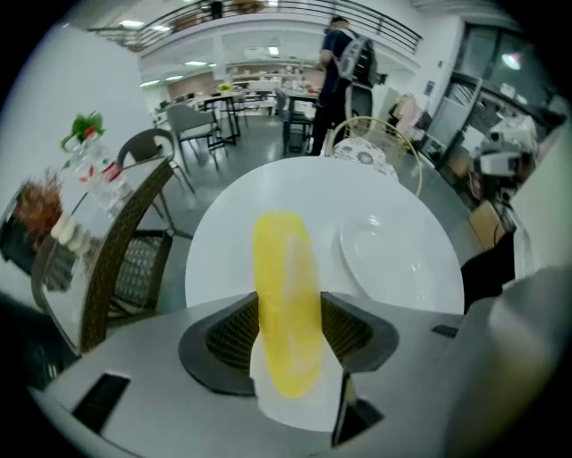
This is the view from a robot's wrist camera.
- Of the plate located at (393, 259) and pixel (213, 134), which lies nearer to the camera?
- the plate located at (393, 259)
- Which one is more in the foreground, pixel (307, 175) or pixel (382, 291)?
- pixel (382, 291)
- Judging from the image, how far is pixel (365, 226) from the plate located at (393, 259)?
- 6.9 centimetres
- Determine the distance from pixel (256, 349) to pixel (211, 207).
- 21.7 centimetres
